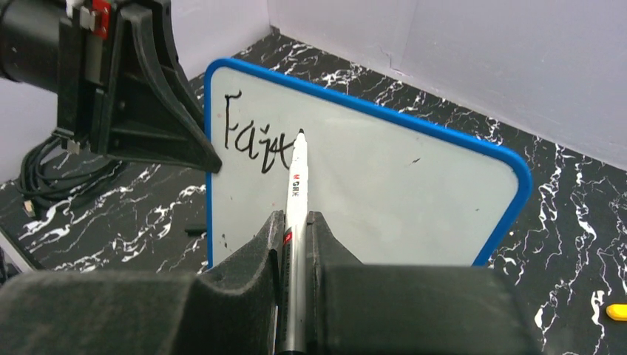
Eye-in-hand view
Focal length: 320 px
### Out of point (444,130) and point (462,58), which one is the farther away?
point (462,58)

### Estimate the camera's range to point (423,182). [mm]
~186 millimeters

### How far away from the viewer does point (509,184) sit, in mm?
~162 millimeters

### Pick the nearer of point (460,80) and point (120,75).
point (120,75)

